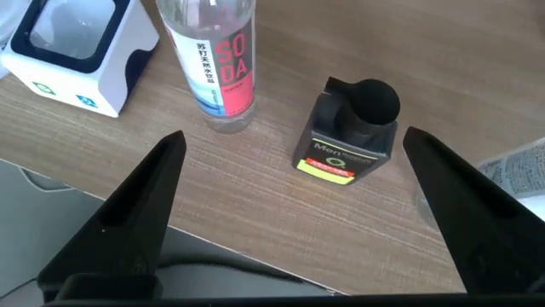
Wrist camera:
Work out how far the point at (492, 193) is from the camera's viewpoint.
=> About 8.5 centimetres from the camera.
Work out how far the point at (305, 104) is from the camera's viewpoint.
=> About 31.4 centimetres from the camera.
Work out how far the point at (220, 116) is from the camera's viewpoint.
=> About 25.6 centimetres from the camera.
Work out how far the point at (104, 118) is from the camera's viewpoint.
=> About 29.6 centimetres from the camera.
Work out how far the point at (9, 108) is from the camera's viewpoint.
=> About 29.2 centimetres from the camera.
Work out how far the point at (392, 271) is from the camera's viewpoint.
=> About 26.9 centimetres from the camera.
